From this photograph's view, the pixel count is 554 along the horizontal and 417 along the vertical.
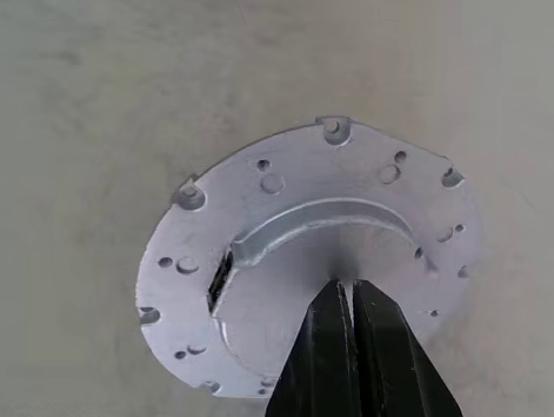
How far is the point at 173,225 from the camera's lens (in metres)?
0.098

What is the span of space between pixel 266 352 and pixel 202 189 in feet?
0.142

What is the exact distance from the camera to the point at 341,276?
0.353 ft

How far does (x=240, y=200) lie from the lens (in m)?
0.099

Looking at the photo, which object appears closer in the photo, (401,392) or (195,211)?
(401,392)

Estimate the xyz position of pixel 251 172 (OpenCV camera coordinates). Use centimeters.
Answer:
(-0.5, -0.7, 9.7)

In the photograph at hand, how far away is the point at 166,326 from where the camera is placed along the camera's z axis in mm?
106

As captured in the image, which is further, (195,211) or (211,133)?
(211,133)

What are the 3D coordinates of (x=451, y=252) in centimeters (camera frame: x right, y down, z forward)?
(4.5, 1.1, 11.7)

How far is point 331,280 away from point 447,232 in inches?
1.41

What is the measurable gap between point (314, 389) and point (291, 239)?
0.040 m

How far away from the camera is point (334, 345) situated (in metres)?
0.072

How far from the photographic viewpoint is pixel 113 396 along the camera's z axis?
0.502ft

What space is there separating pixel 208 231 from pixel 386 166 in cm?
4.2

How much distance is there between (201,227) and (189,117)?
4.65 inches

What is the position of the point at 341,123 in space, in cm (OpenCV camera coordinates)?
(1.4, -1.8, 9.6)

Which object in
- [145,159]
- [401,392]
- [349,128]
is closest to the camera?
[401,392]

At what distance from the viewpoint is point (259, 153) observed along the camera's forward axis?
95 millimetres

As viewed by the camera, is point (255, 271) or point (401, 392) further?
point (255, 271)

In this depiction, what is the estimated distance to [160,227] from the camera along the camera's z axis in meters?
0.097

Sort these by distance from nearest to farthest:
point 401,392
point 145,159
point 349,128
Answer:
point 401,392
point 349,128
point 145,159

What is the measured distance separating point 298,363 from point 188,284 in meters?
0.041

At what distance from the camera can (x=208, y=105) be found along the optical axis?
211 mm
